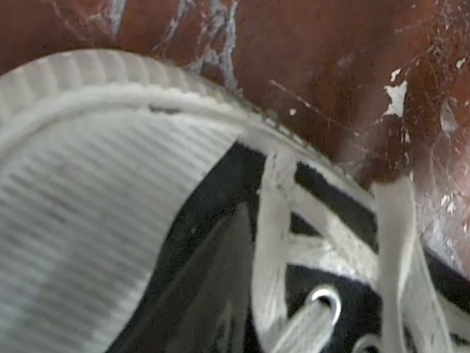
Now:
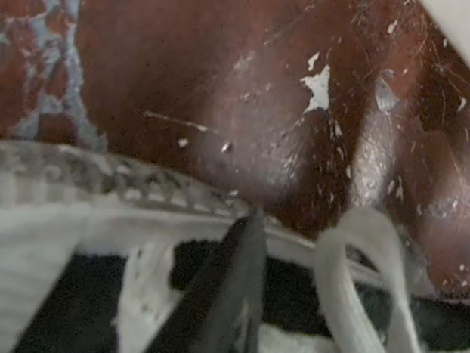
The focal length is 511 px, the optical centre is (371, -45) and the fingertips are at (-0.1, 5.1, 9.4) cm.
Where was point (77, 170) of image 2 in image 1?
[234, 96]
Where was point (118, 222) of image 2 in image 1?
[263, 132]
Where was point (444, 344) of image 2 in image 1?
[462, 305]
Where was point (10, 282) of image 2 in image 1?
[203, 139]
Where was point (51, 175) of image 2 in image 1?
[222, 91]
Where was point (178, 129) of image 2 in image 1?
[291, 100]
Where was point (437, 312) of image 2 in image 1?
[459, 281]
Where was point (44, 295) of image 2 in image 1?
[221, 155]
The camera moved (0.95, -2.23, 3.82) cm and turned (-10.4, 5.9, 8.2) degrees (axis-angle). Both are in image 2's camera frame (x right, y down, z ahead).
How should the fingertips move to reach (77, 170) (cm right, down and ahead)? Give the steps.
In image 1: (234, 96)
Lens distortion: small
With the camera's turn undone = (234, 96) rotated by (10.4, -5.9, -8.2) degrees = (197, 24)
Disparity in y = 24 - 170 = -146 px
Pixels from centre = 24 - (-45) = 69 px
Depth = (focal length * move down - pixels from centre * move ahead) / disparity = (511 * (-2.23) - 69 * 3.82) / (-146) = (-1139.53 - 263.58) / (-146) = -1403.11 / (-146) = 9.6 cm
Right of the camera ≈ -5.5 cm
Down from the camera ≈ 3.8 cm
Offset = (right, down, depth) - fingertips = (-5.5, 3.8, 9.6) - (-0.1, 5.1, 9.4) = (-5.4, -1.3, 0.2) cm
Would the fingertips close on that exact spot? no
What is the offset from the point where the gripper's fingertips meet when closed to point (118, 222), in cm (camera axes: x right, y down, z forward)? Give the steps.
In image 1: (263, 132)
Lens distortion: small
With the camera's turn undone = (263, 132) rotated by (10.4, -5.9, -8.2) degrees = (233, 53)
Disparity in y = 53 - 222 = -169 px
Pixels from centre = 53 - (-45) = 98 px
Depth = (focal length * move down - pixels from centre * move ahead) / disparity = (511 * (-2.23) - 98 * 3.82) / (-169) = (-1139.53 - 374.36) / (-169) = -1513.89 / (-169) = 9.0 cm
Right of the camera ≈ -4.4 cm
Down from the camera ≈ 4.4 cm
Offset = (right, down, depth) - fingertips = (-4.4, 4.4, 9.0) - (-0.1, 5.1, 9.4) = (-4.3, -0.7, -0.4) cm
Would the fingertips close on that exact spot? maybe
